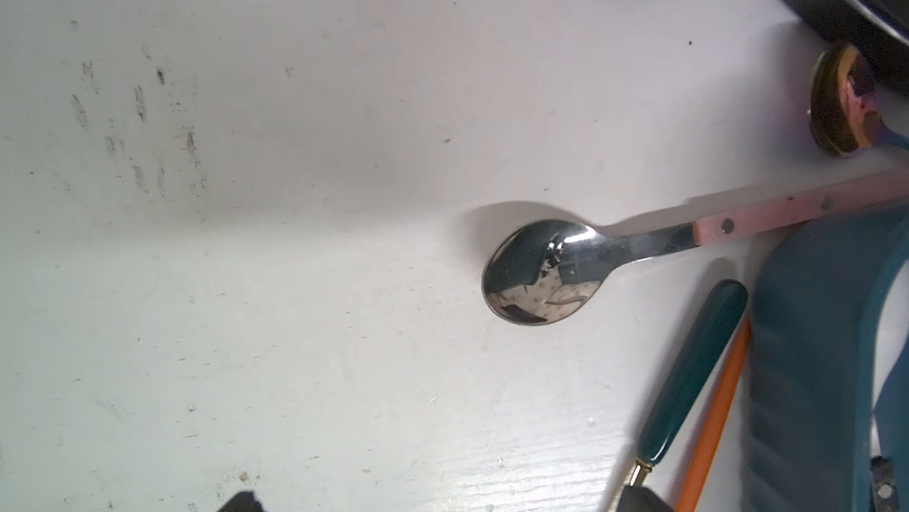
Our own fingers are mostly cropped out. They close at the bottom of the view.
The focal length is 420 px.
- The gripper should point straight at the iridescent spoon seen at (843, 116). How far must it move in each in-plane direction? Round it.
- 6 inches to the right, 2 inches up.
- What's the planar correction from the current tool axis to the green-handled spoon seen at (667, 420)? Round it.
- 4 inches to the right, 2 inches down.
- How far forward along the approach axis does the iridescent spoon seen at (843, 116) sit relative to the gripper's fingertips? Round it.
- 5 inches.
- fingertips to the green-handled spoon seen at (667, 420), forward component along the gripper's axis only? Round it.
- 3 inches.
